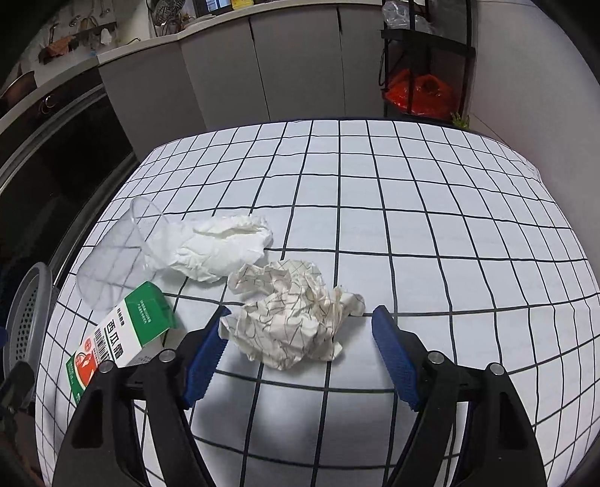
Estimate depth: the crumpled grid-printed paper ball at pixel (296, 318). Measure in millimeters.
93 mm
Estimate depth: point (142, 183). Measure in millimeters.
288 mm
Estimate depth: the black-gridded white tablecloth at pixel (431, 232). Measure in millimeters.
166 mm
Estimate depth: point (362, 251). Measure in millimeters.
164 mm
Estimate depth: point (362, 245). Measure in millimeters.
167 mm
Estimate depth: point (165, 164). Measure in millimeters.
308 mm
